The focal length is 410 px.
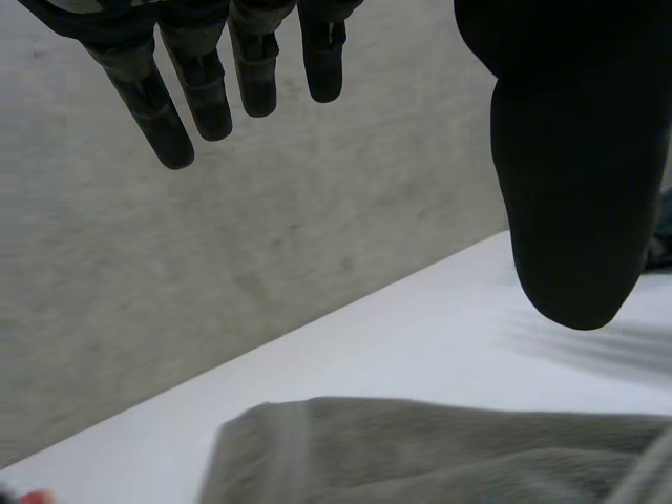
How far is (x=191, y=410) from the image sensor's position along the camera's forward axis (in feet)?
1.713

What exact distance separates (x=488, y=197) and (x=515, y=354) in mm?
588

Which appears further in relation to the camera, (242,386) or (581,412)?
(242,386)

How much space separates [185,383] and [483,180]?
2.408 feet

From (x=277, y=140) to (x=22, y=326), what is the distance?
1.476ft

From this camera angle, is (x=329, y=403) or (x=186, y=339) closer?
(x=329, y=403)

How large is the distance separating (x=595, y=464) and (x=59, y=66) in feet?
2.348

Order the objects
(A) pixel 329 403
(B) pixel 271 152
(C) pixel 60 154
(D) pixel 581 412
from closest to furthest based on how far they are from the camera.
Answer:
(D) pixel 581 412 < (A) pixel 329 403 < (C) pixel 60 154 < (B) pixel 271 152

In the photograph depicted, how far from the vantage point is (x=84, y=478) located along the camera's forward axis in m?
0.438

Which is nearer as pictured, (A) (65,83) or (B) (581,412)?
(B) (581,412)

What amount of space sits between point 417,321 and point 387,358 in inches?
4.01

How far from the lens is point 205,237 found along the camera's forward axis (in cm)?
63.9

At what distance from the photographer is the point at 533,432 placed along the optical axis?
0.312m

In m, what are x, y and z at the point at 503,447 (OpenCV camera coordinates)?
(0.124, 0.144, 0.306)

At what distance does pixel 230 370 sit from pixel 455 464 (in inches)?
15.90

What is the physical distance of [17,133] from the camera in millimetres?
521

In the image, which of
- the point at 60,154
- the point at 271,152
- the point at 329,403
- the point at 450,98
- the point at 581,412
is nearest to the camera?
the point at 581,412

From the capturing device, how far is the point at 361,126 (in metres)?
0.769

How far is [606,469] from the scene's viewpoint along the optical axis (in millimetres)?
263

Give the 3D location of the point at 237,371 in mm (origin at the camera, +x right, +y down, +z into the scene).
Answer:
(-146, 170, 606)

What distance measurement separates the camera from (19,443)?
53.3cm

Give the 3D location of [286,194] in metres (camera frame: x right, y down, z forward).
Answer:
(-0.086, -0.103, 0.701)

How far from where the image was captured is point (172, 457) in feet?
1.396
